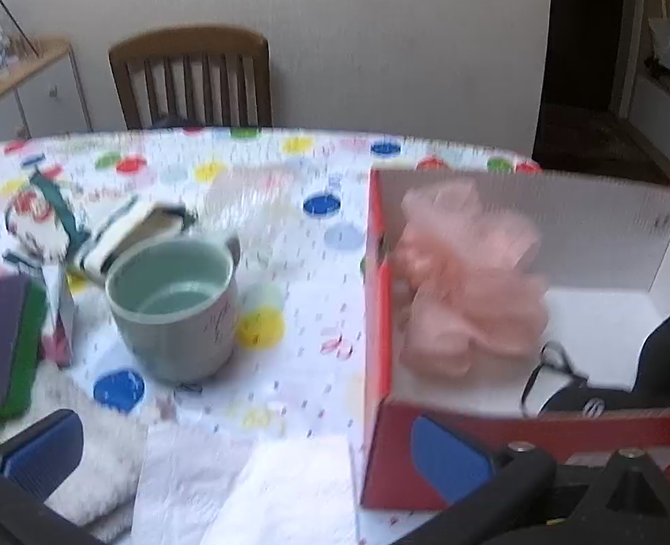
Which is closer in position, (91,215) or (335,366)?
(335,366)

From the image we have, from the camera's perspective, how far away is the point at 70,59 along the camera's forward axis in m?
1.182

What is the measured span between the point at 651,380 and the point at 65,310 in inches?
16.78

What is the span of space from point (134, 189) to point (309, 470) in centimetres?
40.8

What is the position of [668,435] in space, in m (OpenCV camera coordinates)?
(0.174, 0.077, 0.209)

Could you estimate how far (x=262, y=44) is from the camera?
109.8cm

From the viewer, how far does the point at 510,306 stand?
0.299m

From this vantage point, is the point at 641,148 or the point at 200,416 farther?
the point at 641,148

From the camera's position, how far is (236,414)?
0.323 m

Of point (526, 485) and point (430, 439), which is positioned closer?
point (526, 485)

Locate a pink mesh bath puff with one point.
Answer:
(466, 289)

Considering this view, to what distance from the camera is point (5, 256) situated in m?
0.452

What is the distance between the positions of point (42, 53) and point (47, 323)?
3.789ft

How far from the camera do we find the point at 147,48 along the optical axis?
3.841ft

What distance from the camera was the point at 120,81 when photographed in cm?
122.3

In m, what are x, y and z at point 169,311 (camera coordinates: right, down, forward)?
(-0.121, 0.028, 0.358)

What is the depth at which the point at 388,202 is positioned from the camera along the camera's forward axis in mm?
377

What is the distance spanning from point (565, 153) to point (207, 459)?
2516 millimetres
